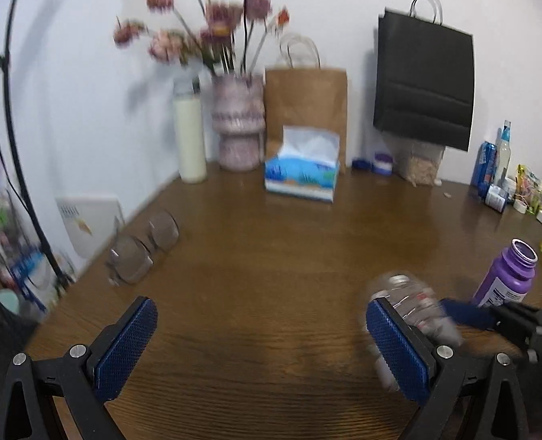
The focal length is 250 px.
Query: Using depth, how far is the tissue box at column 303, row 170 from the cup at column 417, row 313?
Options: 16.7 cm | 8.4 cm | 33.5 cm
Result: 33.5 cm
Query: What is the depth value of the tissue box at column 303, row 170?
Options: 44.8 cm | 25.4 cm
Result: 44.8 cm
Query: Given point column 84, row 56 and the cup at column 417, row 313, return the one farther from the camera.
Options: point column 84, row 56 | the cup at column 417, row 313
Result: point column 84, row 56
